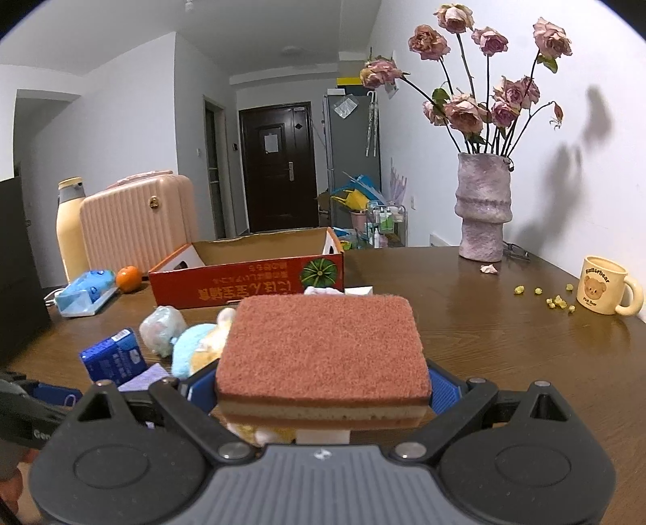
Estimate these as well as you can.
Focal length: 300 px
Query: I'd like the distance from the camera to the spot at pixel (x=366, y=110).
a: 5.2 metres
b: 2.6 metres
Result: b
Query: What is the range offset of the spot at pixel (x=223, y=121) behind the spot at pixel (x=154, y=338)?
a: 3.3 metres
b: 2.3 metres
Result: a
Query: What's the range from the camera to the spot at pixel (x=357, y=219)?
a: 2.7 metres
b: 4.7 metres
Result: a
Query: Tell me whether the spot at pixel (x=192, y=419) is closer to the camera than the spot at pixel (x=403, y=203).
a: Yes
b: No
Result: a
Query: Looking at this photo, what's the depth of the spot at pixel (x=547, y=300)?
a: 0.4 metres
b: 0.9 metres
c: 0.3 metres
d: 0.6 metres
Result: a
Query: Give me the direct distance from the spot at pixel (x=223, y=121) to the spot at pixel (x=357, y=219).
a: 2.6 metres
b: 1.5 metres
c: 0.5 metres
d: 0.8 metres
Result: a
